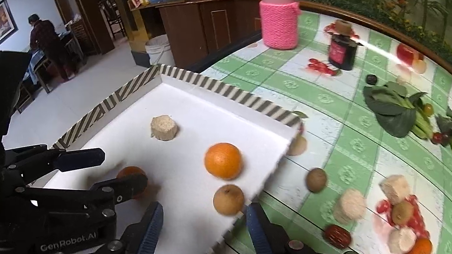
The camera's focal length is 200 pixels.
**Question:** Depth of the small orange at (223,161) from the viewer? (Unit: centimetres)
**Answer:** 17.3 cm from the camera.

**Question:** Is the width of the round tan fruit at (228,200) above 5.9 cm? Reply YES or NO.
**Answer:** NO

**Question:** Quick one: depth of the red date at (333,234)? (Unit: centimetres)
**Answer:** Roughly 12.8 cm from the viewpoint.

